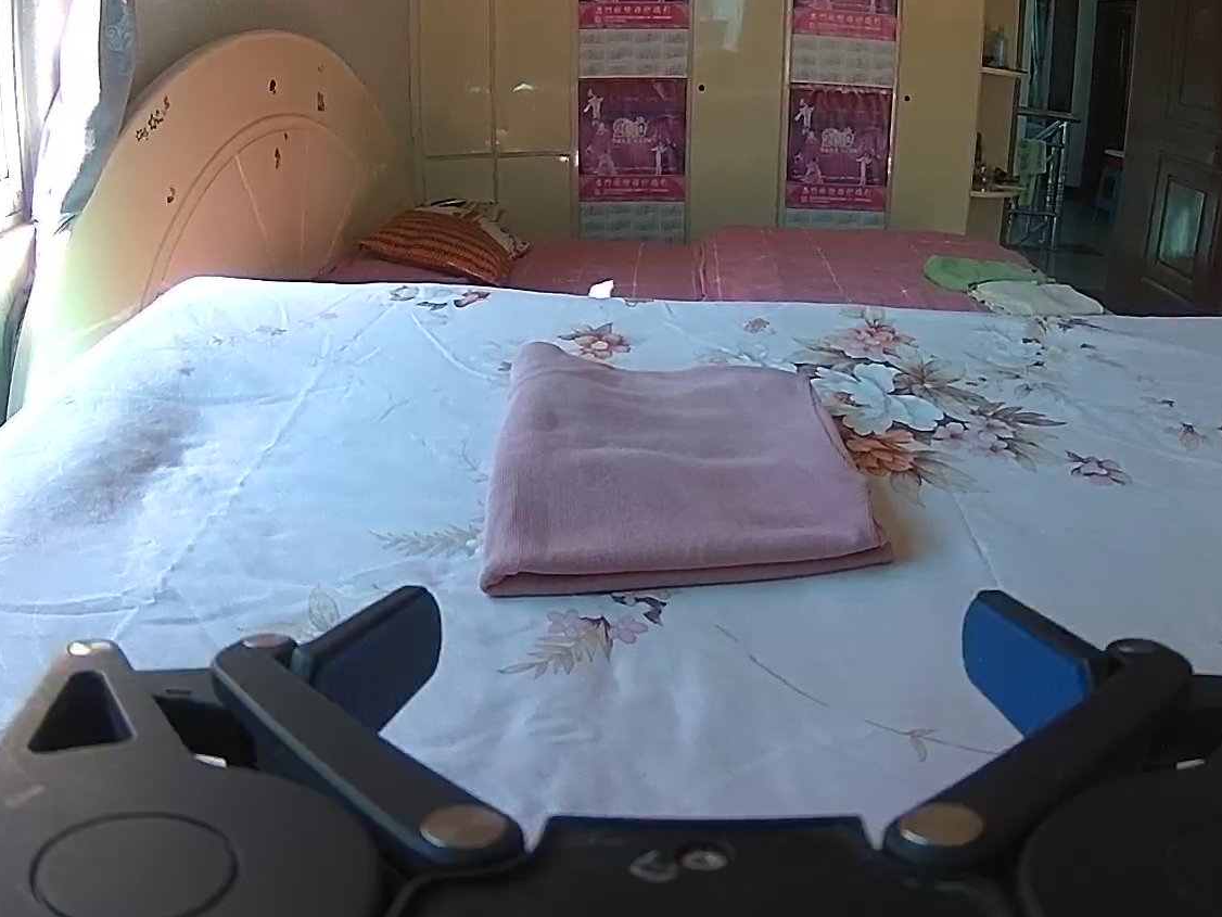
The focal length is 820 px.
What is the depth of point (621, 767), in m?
0.323
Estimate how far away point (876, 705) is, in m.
0.355
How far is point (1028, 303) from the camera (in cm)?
171.9
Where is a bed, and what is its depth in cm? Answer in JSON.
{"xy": [1216, 418], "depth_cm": 66.4}
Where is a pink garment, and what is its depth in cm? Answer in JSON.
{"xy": [676, 472], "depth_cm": 52.5}
